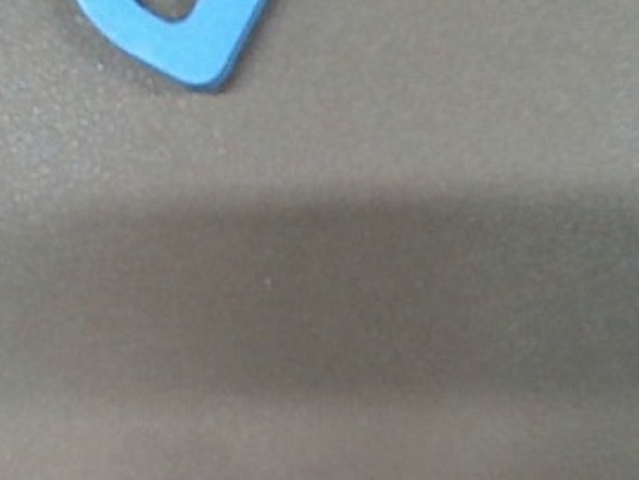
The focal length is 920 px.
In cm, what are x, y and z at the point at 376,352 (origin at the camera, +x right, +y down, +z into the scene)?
(0.8, 1.7, 13.9)

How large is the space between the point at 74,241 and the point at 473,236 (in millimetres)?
59

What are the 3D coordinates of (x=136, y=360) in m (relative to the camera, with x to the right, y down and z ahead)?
(-0.028, 0.018, 0.137)

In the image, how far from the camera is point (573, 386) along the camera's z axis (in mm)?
142

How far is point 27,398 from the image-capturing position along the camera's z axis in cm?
13.6

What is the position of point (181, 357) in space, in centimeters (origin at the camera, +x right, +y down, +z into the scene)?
(-2.1, 1.8, 13.7)

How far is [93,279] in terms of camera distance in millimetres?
136

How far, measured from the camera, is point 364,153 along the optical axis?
13.8 centimetres

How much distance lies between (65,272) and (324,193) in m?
0.04

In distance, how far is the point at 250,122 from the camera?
13.7cm

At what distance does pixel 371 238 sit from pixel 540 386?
0.03 metres

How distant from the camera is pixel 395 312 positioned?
13.9cm

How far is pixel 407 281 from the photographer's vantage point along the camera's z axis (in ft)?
0.46

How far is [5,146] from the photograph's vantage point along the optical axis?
0.13 m

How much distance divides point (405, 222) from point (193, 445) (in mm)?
46

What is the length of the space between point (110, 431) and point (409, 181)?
2.31 inches

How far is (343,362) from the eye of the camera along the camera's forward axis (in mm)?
139
